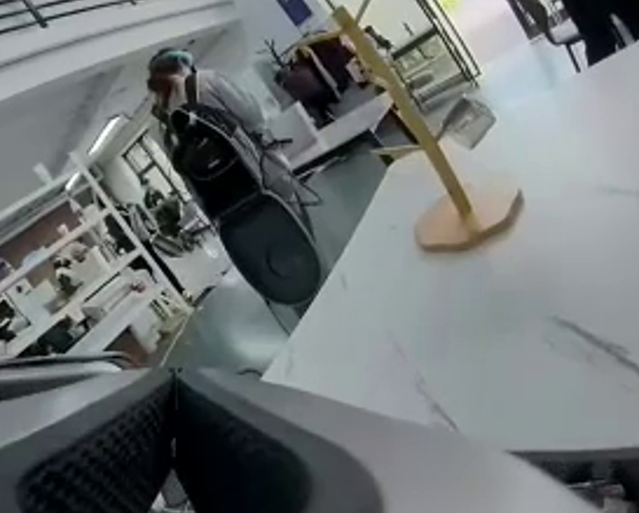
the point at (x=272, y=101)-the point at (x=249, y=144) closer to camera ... the point at (x=249, y=144)
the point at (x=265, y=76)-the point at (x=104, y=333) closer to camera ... the point at (x=104, y=333)
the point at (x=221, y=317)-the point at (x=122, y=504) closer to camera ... the point at (x=122, y=504)
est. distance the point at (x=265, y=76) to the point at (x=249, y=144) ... 3.48 meters
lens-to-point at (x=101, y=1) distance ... 2.74 meters
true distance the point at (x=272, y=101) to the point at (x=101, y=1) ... 2.47 meters
